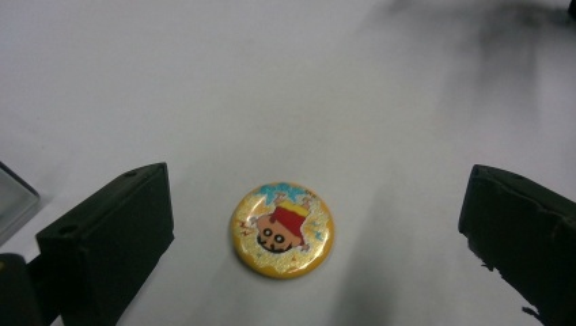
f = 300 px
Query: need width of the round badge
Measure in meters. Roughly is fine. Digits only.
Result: 0.04
